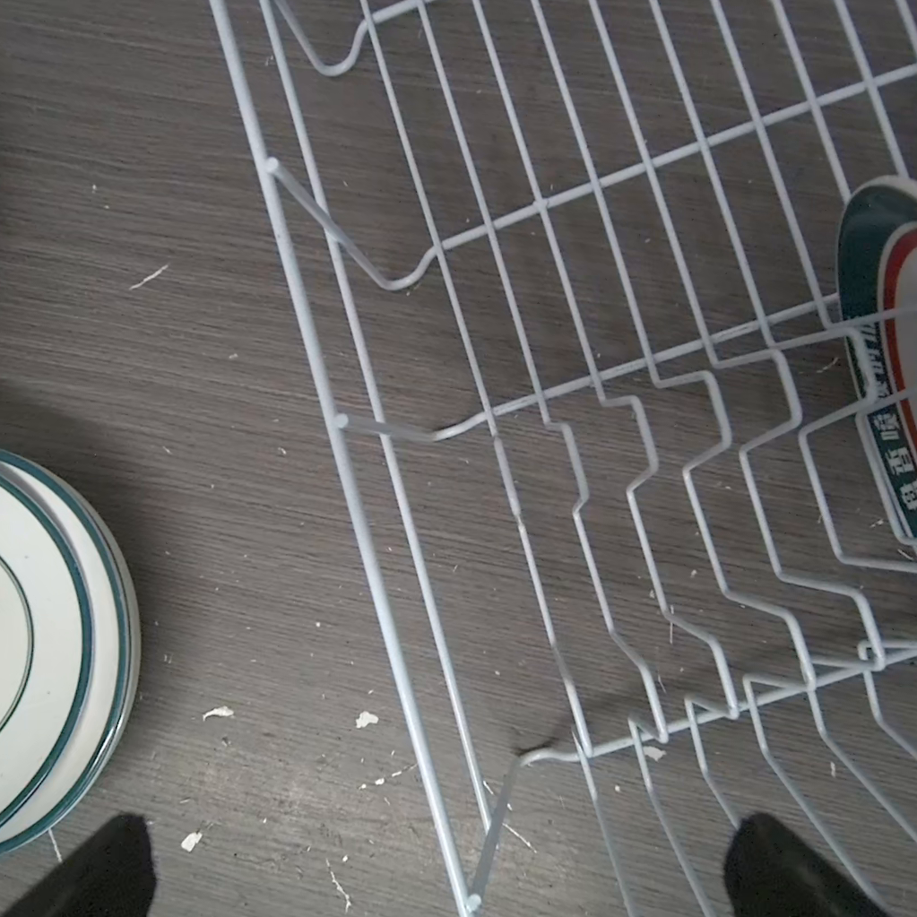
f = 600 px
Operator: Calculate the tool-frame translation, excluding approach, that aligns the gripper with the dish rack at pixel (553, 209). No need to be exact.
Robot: 0.05 meters to the right and 0.07 meters up
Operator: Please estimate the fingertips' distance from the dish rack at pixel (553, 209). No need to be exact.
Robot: 0.28 meters
